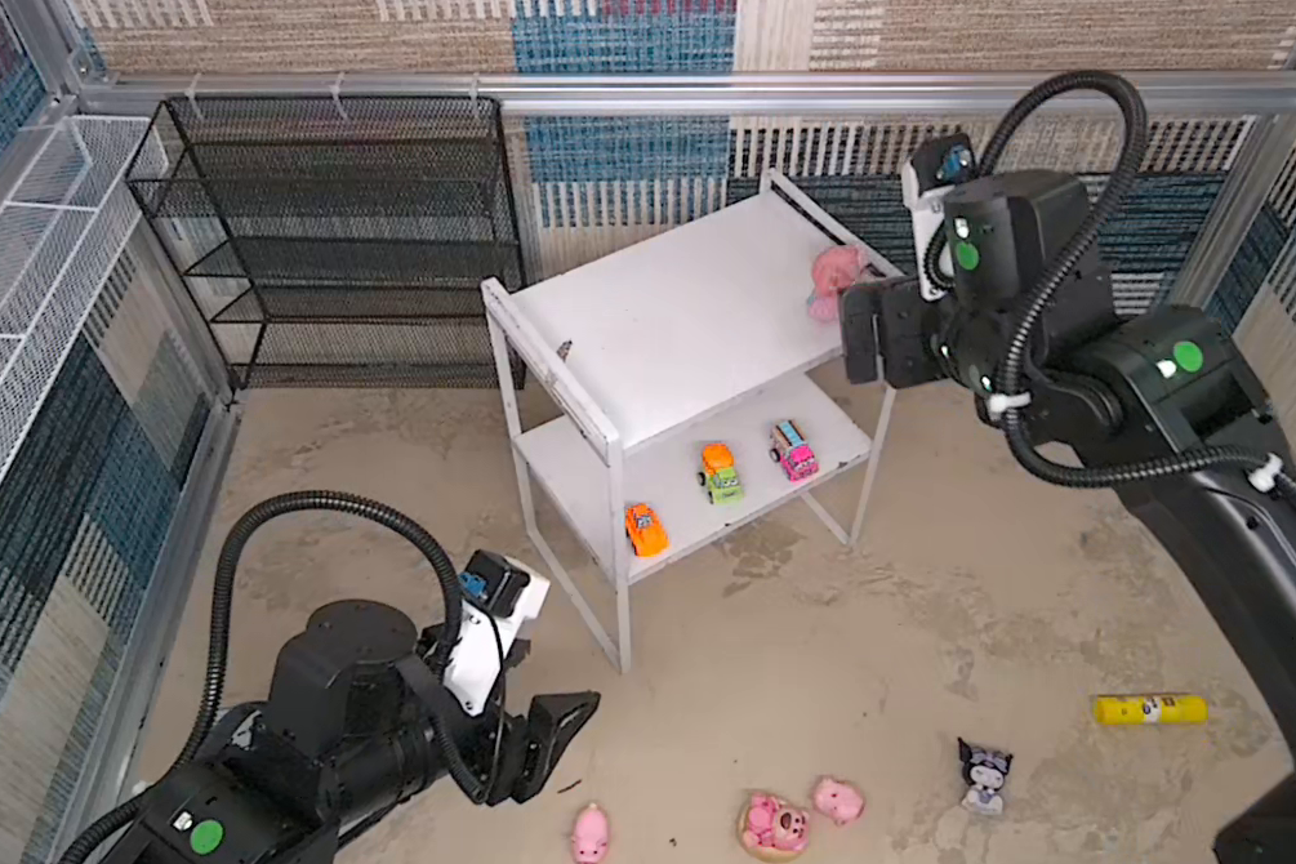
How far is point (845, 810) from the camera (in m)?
0.85
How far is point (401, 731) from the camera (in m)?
0.56
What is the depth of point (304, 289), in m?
1.17
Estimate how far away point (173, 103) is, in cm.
94.1
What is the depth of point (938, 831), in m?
0.87
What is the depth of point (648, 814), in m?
0.87
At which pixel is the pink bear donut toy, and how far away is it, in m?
(773, 829), 0.837 m
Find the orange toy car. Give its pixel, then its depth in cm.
(648, 534), 84.5 cm
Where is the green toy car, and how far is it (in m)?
(717, 473), 0.884 m
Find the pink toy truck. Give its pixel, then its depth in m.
(795, 458), 0.899 m
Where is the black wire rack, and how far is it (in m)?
(321, 239), 1.120 m
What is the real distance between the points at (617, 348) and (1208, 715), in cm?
66.5
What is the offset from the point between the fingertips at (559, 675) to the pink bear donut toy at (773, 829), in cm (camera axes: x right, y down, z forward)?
16.9, 16.5, 14.9
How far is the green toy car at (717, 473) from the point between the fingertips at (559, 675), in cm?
27.0
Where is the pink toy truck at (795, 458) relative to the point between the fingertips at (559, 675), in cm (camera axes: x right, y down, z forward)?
19.6, -15.3, 21.0
